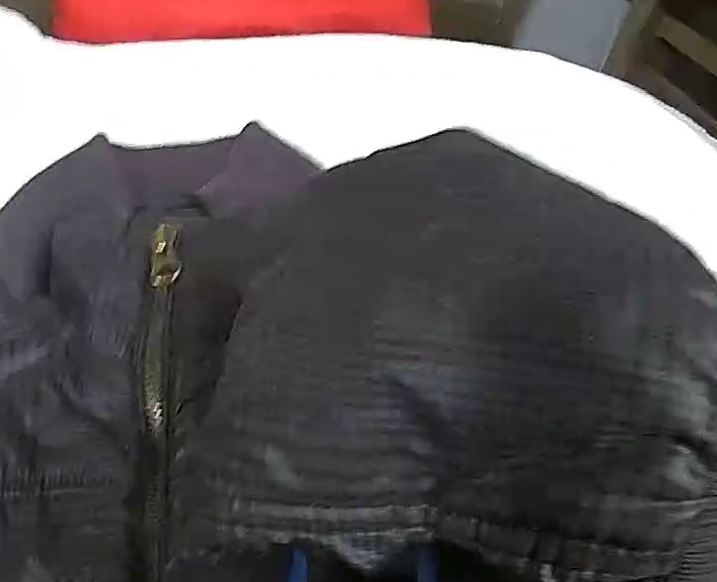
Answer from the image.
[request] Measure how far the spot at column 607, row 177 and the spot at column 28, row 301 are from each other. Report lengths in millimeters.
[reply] 365 mm
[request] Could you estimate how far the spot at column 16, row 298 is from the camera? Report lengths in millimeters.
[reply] 218 mm
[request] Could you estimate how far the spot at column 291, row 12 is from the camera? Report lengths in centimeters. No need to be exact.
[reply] 56 cm
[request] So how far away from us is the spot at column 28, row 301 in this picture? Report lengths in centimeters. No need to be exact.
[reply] 22 cm
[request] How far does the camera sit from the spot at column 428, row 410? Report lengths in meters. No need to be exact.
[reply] 0.11 m
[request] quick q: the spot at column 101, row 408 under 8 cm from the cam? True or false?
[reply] false
